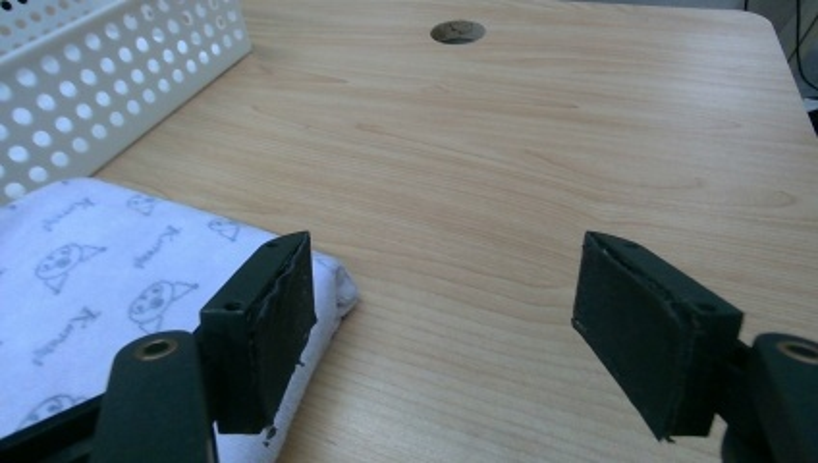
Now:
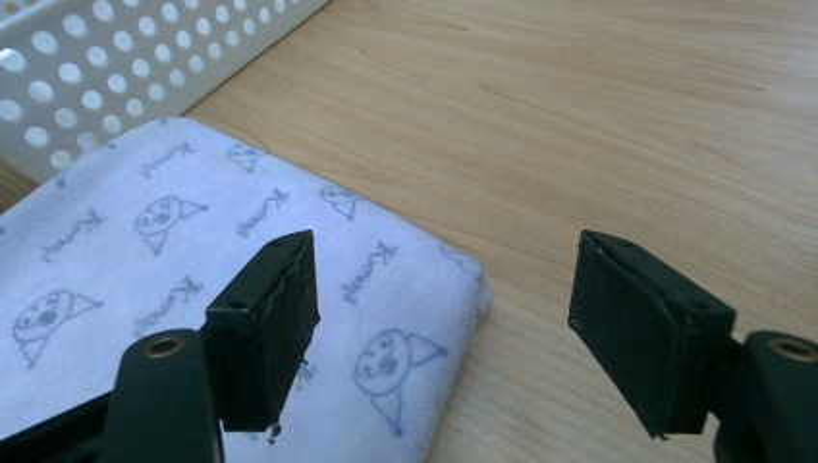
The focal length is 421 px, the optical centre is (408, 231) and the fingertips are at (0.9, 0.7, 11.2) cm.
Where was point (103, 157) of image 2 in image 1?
[5, 217]
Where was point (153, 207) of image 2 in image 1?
[54, 254]
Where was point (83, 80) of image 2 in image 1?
out of view
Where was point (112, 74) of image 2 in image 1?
[14, 145]
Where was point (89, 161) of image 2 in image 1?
out of view
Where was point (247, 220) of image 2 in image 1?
[143, 254]
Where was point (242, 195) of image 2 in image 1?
[138, 235]
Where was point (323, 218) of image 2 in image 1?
[210, 243]
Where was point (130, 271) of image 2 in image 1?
[30, 310]
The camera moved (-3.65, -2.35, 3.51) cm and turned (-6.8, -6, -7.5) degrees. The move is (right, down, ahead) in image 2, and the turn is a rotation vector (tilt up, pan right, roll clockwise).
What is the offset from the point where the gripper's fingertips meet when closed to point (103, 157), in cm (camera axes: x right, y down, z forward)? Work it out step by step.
Match in image 1: (5, 217)
Lens distortion: small
Corrected for the turn = (5, 217) rotated by (6.8, 6, 7.5) degrees = (84, 124)
Disparity in y = 124 - 157 = -33 px
Pixels from centre = 124 - 231 = -107 px
Depth = (focal length * move down - pixels from centre * move ahead) / disparity = (421 * (-2.35) - (-107) * 3.51) / (-33) = (-989.35 - (-375.57)) / (-33) = -613.78 / (-33) = 18.6 cm
Right of the camera = (x - centre x) * depth / focal length = (103 - 408) * 18.6 / 421 = -13.5 cm
Down from the camera = (y - centre y) * depth / focal length = (157 - 231) * 18.6 / 421 = -3.3 cm
Offset = (right, down, depth) - fingertips = (-13.5, -3.3, 18.6) - (0.9, 0.7, 11.2) = (-14.4, -4.0, 7.4) cm
If I closed now, would that point be between the fingertips? no
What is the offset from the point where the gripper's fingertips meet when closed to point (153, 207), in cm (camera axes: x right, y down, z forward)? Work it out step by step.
Match in image 1: (54, 254)
Lens distortion: small
Corrected for the turn = (54, 254) rotated by (6.8, 6, 7.5) degrees = (124, 164)
Disparity in y = 164 - 207 = -43 px
Pixels from centre = 164 - 231 = -67 px
Depth = (focal length * move down - pixels from centre * move ahead) / disparity = (421 * (-2.35) - (-67) * 3.51) / (-43) = (-989.35 - (-235.17)) / (-43) = -754.18 / (-43) = 17.5 cm
Right of the camera = (x - centre x) * depth / focal length = (153 - 408) * 17.5 / 421 = -10.6 cm
Down from the camera = (y - centre y) * depth / focal length = (207 - 231) * 17.5 / 421 = -1.0 cm
Offset = (right, down, depth) - fingertips = (-10.6, -1.0, 17.5) - (0.9, 0.7, 11.2) = (-11.5, -1.7, 6.3) cm
If I closed now, would that point be between the fingertips? no
